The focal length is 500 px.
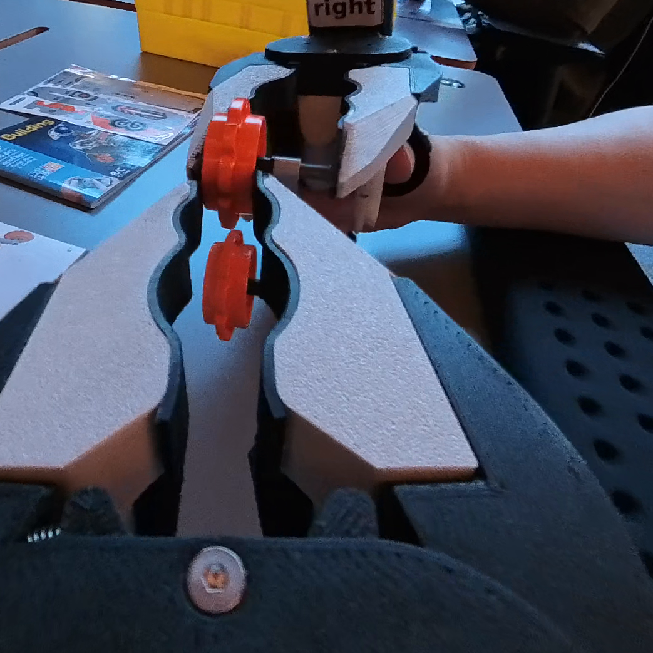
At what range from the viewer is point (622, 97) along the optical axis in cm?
110.1

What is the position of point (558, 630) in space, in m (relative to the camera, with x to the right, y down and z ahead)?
(0.021, 0.028, 0.062)

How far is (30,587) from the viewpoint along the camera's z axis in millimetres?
51

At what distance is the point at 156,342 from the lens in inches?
3.15

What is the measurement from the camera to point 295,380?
79 millimetres

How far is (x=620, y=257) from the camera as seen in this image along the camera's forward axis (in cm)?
36.0

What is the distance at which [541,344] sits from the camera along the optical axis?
0.919ft

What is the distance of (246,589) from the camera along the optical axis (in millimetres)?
55

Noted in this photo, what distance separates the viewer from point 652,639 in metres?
0.063

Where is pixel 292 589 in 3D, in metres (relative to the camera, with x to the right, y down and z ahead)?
(-0.005, 0.024, 0.056)

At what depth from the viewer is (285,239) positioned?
10.4cm
